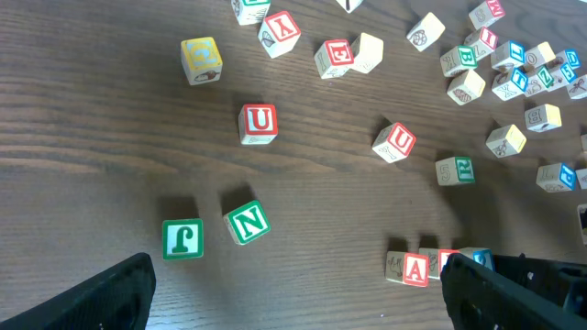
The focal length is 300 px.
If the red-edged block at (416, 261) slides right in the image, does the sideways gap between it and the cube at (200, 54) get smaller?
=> No.
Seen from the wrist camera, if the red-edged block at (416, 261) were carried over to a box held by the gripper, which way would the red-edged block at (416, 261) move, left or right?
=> Left.
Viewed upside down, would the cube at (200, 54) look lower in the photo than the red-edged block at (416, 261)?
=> Yes.
